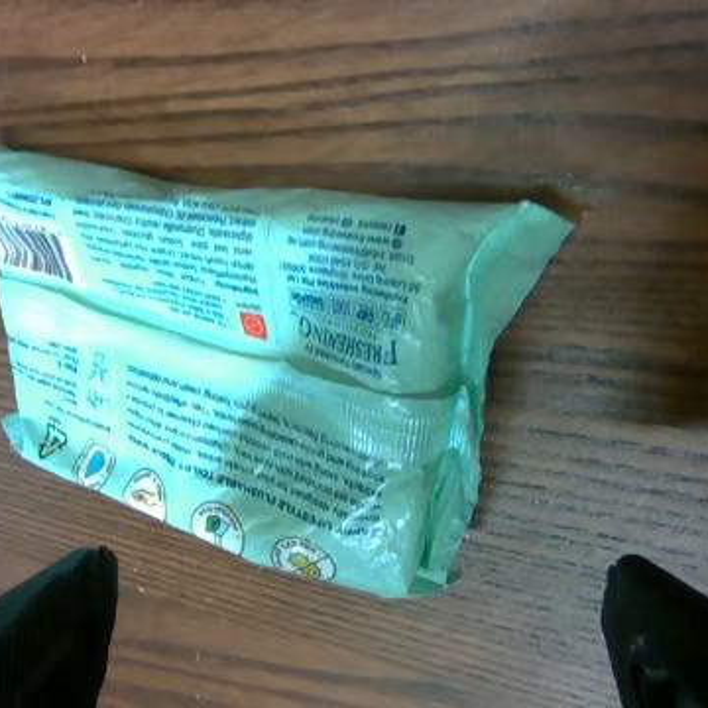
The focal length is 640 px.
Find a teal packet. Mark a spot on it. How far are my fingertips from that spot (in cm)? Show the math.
Where the fingertips would meet: pixel (363, 585), depth ≈ 9.5 cm
Teal packet: pixel (254, 327), depth ≈ 11.4 cm
Ahead = object depth − fingertip depth = 11.4 − 9.5 = 1.9 cm
Right of the fingertips ≈ -1.9 cm
Down from the fingertips ≈ -3.9 cm
Total distance = √(ahead² + right² + down²) = √(1.9² + (-1.9)² + (-3.9)²) = 4.7 cm
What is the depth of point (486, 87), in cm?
10.4
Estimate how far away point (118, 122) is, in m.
0.136
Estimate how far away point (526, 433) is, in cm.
12.3
